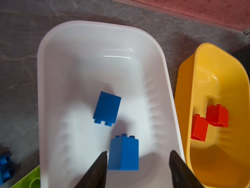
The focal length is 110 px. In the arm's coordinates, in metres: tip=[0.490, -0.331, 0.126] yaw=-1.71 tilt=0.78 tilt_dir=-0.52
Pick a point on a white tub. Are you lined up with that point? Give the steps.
White tub: pixel (77, 46)
Where the gripper would land if it went straight down: (121, 145)
Offset right in the picture ≈ -0.070 m
Offset up in the picture ≈ 0.132 m
Picture right, in the arm's axes = (cos(yaw), sin(yaw)) = (cos(-1.71), sin(-1.71)) = (-0.139, -0.990)
Picture up, in the arm's axes = (-sin(yaw), cos(yaw)) = (0.990, -0.139)
Move = offset right · picture right + offset up · picture up = -0.070 · (-0.139, -0.990) + 0.132 · (0.990, -0.139) = (0.140, 0.051) m
New position = tip + move = (0.490, -0.331) + (0.140, 0.051) = (0.630, -0.280) m
Length of the move = √(0.140² + 0.051²) = 0.149 m
Lined up (within 0.02 m)? 0.149 ≥ 0.02, so no
